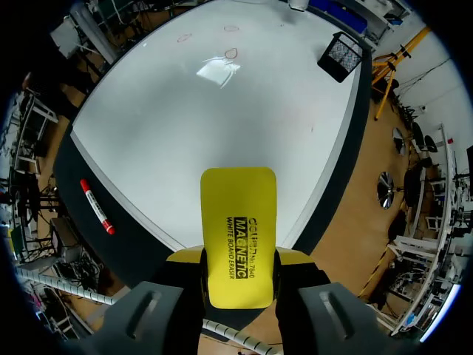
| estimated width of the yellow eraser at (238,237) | 0.044 metres |
